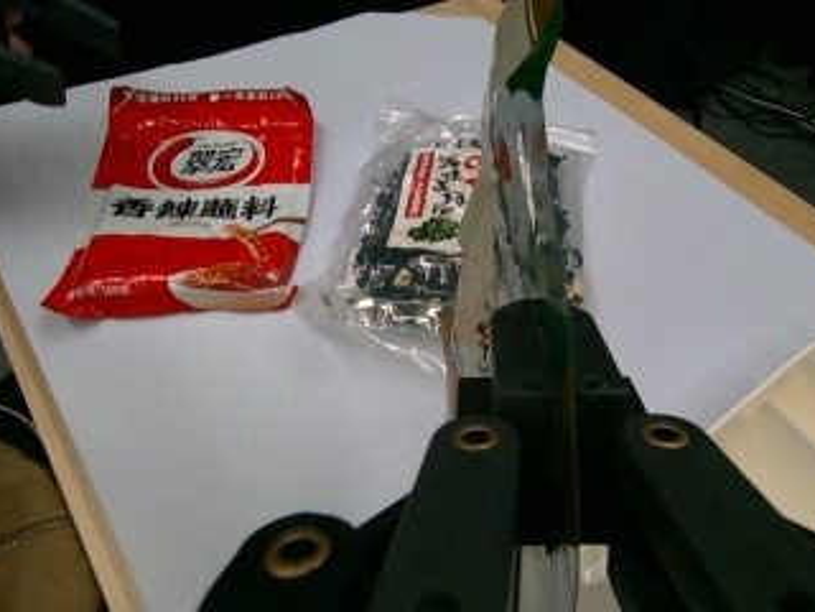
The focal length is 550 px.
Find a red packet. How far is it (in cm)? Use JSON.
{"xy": [199, 189], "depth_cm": 41.1}
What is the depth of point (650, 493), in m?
0.06
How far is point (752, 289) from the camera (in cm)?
41.7
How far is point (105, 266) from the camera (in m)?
0.34
